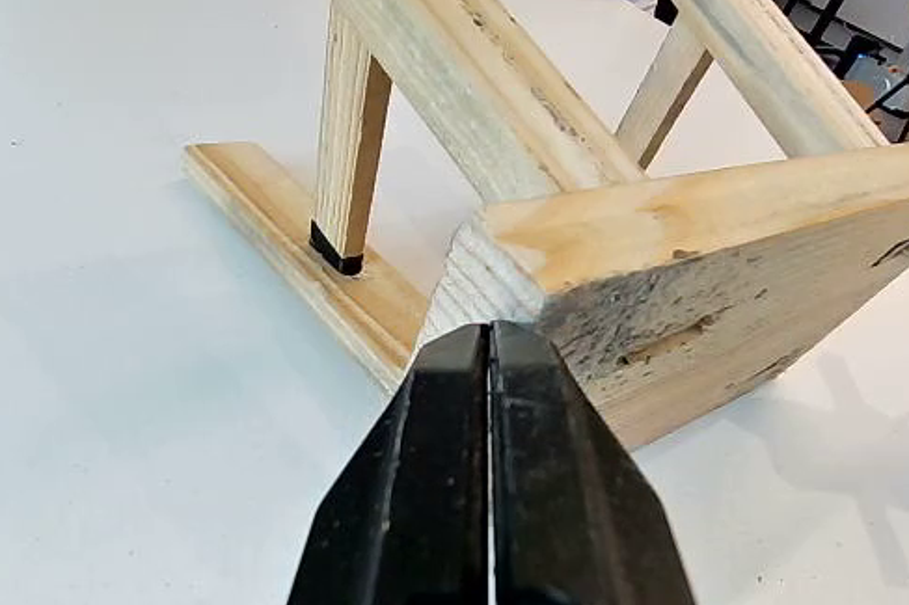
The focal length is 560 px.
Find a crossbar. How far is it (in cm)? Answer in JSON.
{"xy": [349, 136], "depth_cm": 18.8}
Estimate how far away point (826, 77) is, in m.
0.205
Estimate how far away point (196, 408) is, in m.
0.192
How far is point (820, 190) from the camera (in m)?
0.139
